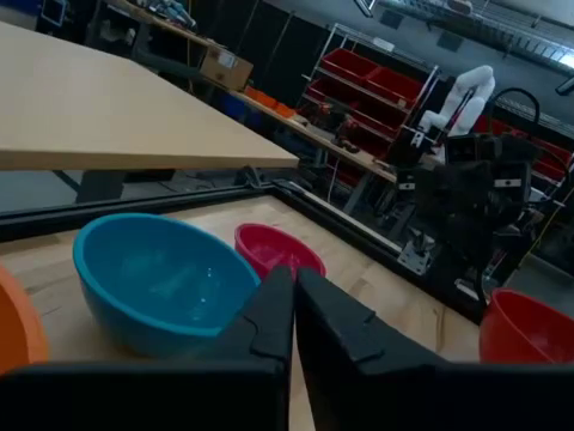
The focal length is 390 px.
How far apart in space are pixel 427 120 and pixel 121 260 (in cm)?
254.7

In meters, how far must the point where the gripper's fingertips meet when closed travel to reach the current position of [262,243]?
0.38

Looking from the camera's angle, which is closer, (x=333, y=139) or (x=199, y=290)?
(x=199, y=290)

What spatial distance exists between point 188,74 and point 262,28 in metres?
1.26

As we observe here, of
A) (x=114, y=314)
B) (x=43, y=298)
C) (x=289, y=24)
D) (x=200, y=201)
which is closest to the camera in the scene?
(x=114, y=314)

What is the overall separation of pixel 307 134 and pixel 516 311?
2.38 meters

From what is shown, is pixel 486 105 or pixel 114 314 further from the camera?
pixel 486 105

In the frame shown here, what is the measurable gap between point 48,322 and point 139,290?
75 mm

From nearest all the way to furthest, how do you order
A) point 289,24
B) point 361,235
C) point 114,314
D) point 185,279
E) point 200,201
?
point 114,314, point 185,279, point 200,201, point 361,235, point 289,24

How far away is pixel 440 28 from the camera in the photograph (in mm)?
4506

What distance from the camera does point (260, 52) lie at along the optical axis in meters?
3.65

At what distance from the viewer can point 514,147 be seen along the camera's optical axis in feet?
1.90

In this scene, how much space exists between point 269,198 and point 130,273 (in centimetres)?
47.3

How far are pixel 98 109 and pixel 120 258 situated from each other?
1.470ft

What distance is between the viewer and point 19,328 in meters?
0.15

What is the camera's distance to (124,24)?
2.52 m

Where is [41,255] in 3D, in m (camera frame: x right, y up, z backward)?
(-0.222, -0.036, -0.335)

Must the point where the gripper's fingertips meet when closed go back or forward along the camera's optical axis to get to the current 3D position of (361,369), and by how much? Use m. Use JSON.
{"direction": "back", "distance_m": 0.051}

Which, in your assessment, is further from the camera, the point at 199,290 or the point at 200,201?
the point at 200,201

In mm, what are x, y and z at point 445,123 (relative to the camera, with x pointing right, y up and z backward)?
(990, 574, -2487)

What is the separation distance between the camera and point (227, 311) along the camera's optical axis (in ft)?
1.10

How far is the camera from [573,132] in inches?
163.43

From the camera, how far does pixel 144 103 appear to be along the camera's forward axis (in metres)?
0.85

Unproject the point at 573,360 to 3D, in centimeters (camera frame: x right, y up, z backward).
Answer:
(37.2, -18.9, -51.9)

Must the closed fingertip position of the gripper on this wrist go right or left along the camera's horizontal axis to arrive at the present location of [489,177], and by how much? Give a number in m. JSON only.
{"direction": "right", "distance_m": 0.261}

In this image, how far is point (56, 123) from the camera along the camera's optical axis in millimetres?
520

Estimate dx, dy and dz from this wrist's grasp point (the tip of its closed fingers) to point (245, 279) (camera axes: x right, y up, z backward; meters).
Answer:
(-0.042, -0.038, -0.243)
